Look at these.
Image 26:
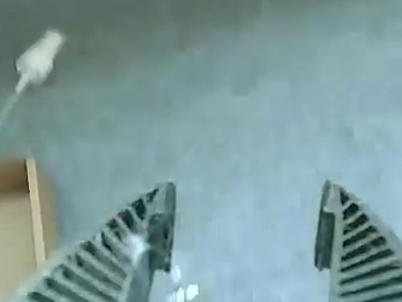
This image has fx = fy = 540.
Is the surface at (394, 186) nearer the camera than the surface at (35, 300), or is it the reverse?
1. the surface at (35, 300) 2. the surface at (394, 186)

1.

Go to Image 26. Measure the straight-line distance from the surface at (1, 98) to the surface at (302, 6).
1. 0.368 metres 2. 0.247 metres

2.

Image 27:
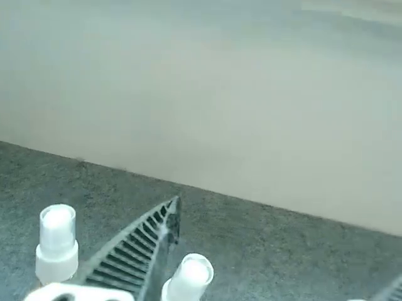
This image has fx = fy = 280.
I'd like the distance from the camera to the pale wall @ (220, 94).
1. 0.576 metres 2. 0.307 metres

2.

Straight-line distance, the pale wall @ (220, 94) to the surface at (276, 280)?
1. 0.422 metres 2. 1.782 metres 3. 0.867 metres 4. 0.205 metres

4.

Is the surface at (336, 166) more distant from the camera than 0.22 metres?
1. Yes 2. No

1.

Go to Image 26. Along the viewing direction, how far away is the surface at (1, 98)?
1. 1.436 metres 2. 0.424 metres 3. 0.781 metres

2.

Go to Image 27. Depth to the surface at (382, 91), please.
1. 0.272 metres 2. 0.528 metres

1.

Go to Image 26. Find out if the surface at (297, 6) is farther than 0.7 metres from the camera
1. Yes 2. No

2.

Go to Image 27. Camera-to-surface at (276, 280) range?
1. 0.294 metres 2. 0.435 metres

1.

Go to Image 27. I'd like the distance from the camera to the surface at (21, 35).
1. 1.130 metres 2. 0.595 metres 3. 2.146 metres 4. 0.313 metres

4.

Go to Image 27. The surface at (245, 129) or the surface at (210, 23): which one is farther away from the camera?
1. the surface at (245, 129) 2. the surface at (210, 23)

1.

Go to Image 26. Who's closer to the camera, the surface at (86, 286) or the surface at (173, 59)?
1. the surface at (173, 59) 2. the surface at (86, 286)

2.

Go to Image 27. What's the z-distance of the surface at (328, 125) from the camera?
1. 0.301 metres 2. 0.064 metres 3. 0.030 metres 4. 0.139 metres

1.

